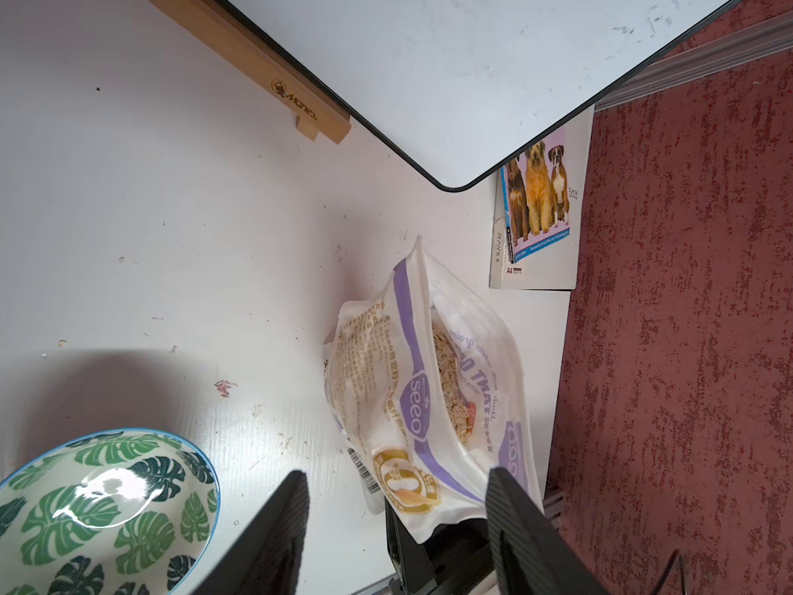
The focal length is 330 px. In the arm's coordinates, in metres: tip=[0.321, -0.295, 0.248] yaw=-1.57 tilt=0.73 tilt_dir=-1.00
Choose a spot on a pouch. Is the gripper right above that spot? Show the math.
Pouch: at (414, 391)
Going straight down, the gripper lands at: (229, 336)
Gap right in the image ≈ 0.048 m
Gap up in the image ≈ -0.001 m
Image right, in the arm's axes = (cos(yaw), sin(yaw)) = (cos(-1.57), sin(-1.57)) = (0.001, -1.000)
Image up, in the arm's axes = (-sin(yaw), cos(yaw)) = (1.000, 0.001)
Move = gap right * image right + gap up * image up = 0.048 * (0.001, -1.000) + (-0.001) * (1.000, 0.001) = (-0.001, -0.048) m
Target = tip + move = (0.321, -0.295) + (-0.001, -0.048) = (0.320, -0.343) m
Distance to move = sqrt((-0.001)^2 + (-0.048)^2) = 0.048 m
Lined up (within 0.02 m)? 0.048 >= 0.02, so no
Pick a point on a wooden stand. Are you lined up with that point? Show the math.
Wooden stand: at (255, 67)
Going straight down, the gripper lands at: (229, 336)
Gap right in the image ≈ 0.015 m
Gap up in the image ≈ 0.182 m
Image right, in the arm's axes = (cos(yaw), sin(yaw)) = (cos(-1.57), sin(-1.57)) = (0.001, -1.000)
Image up, in the arm's axes = (-sin(yaw), cos(yaw)) = (1.000, 0.001)
Move = gap right * image right + gap up * image up = 0.015 * (0.001, -1.000) + 0.182 * (1.000, 0.001) = (0.182, -0.015) m
Target = tip + move = (0.321, -0.295) + (0.182, -0.015) = (0.503, -0.310) m
Distance to move = sqrt(0.182^2 + (-0.015)^2) = 0.183 m
Lined up (within 0.02 m)? 0.183 >= 0.02, so no
